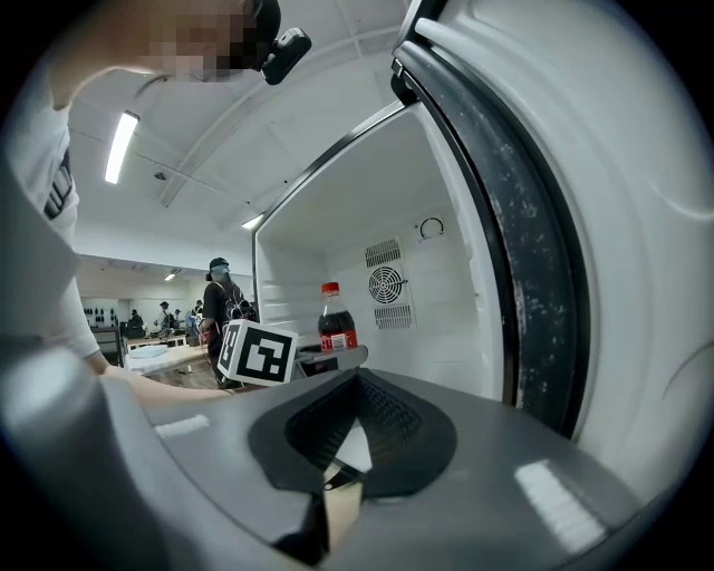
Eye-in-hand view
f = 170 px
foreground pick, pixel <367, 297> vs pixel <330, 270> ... pixel <367, 297>
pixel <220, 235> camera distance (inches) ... 139.9
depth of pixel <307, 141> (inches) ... 82.0
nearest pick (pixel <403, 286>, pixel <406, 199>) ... pixel <406, 199>
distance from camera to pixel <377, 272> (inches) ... 15.1
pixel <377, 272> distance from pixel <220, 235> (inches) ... 193.2
